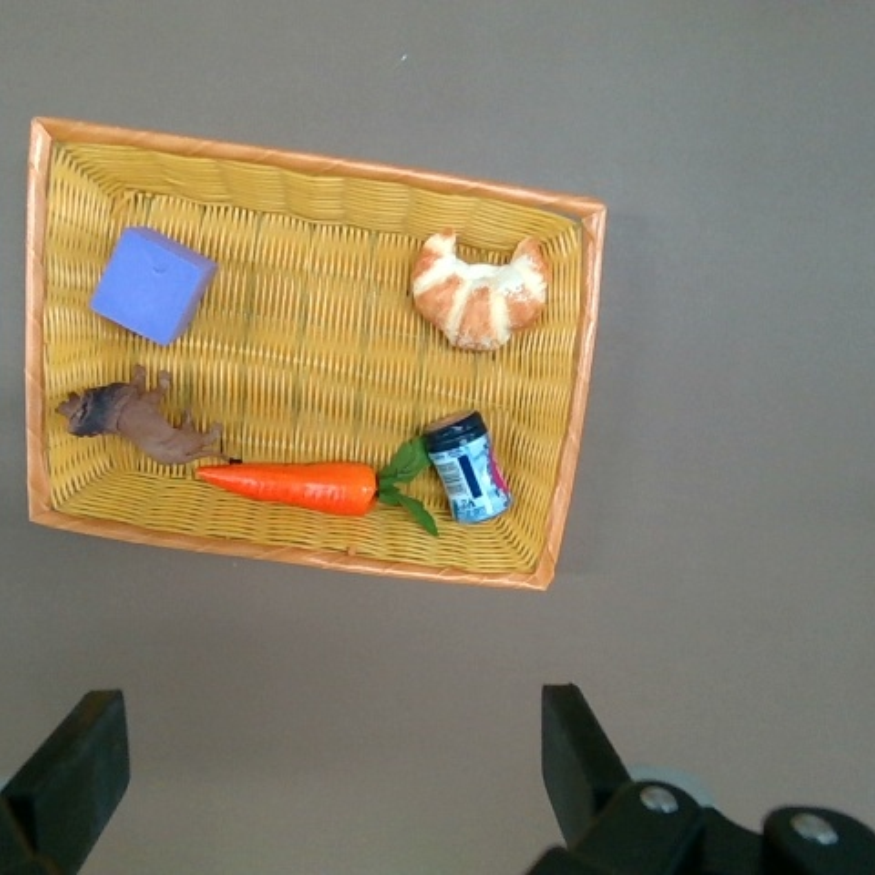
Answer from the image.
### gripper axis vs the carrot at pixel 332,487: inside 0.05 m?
yep

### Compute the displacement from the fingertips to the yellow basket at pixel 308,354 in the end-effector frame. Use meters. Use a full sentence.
The fingertips need to go 0.044 m left, 0.081 m up and 0.411 m forward.

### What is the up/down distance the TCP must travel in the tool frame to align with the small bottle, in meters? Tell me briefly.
About 0.016 m up.

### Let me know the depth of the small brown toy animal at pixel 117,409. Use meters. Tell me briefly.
Roughly 0.511 m.

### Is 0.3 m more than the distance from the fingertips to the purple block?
nope

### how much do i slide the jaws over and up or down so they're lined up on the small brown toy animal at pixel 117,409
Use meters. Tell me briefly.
Move 0.179 m left and 0.042 m up.

